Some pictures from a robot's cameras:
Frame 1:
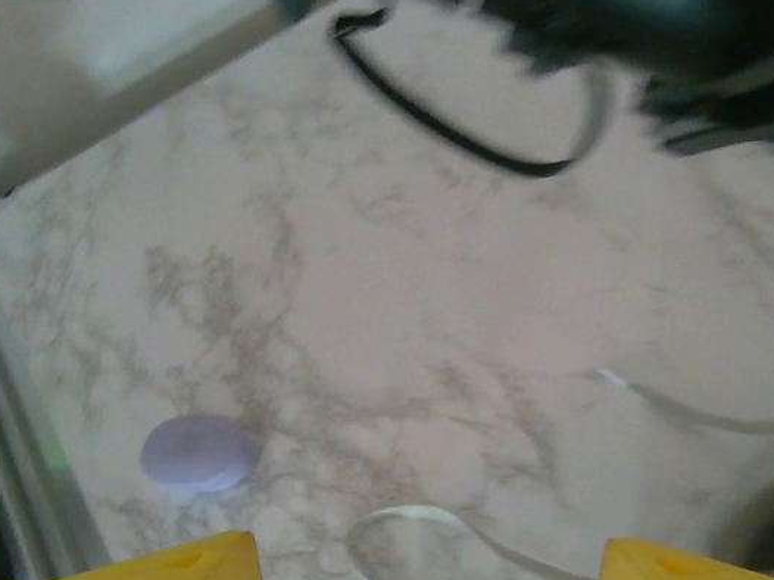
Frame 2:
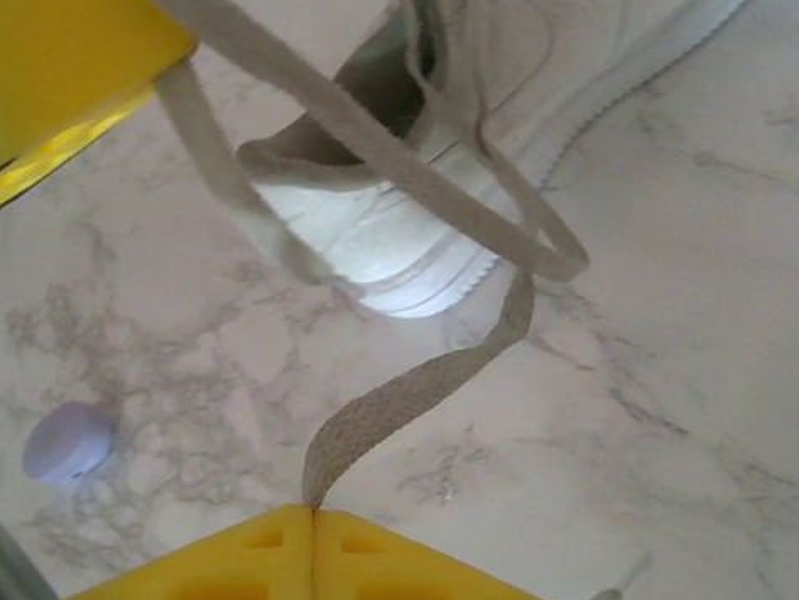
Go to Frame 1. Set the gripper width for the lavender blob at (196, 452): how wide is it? Close to 4.4 cm.
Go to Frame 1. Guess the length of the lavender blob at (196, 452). 6.4 cm.
